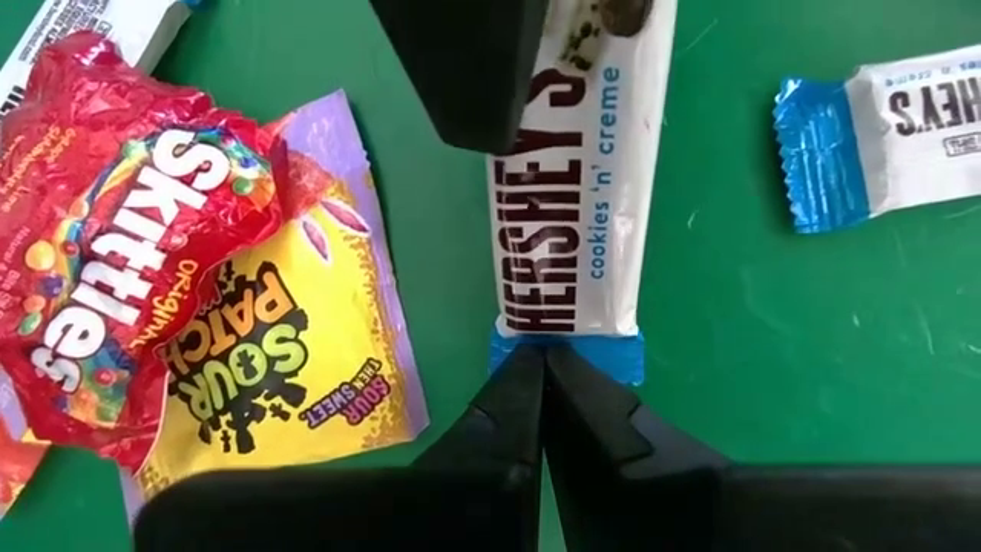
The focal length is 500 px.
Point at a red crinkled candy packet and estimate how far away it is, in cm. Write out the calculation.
Location: (138, 167)
Edge pixels: (17, 392), (189, 89)
Size in pixels = √((189 - 17)² + (392 - 89)²) = 348 px
Physical size ≈ 7.1 cm
Depth = focal length · physical size / size in pixels = 500 · 7.1 / 348 = 10.2 cm
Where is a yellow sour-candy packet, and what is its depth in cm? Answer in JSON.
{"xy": [295, 390], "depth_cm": 10.3}
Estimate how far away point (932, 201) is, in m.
0.10
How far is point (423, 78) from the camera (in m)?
0.07
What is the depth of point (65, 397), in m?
0.10
